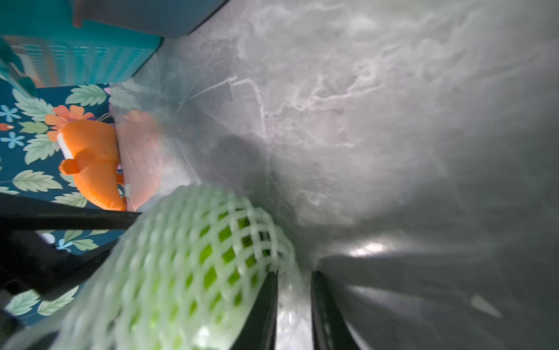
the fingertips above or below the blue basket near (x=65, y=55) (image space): below
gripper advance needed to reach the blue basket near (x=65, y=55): 14 centimetres
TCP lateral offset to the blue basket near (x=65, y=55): left by 20 centimetres
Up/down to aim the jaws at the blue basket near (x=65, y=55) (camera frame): up
